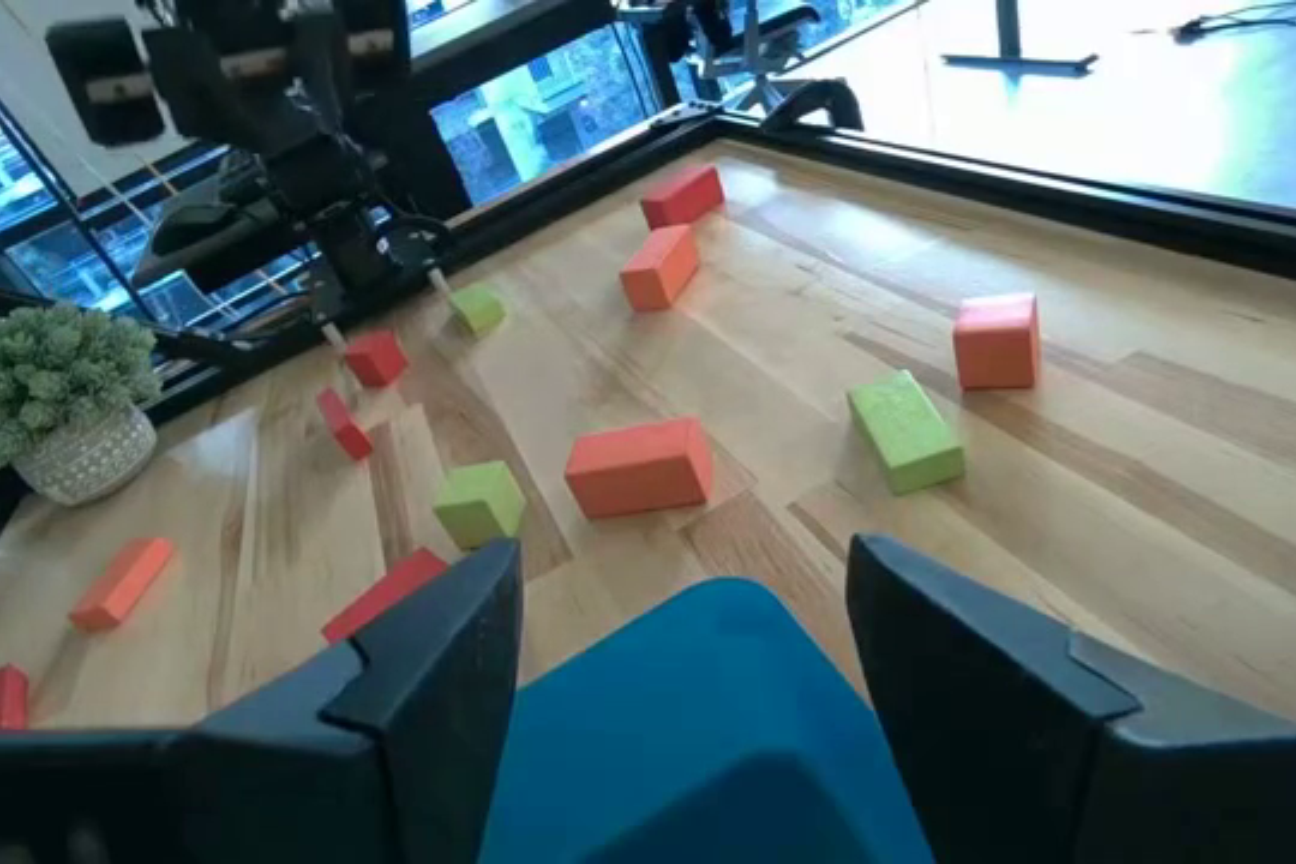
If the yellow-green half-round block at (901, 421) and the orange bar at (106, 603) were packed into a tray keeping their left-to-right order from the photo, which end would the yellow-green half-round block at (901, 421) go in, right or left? right
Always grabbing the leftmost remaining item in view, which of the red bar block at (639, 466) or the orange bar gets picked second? the red bar block
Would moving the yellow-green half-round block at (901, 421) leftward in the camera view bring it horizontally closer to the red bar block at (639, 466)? yes
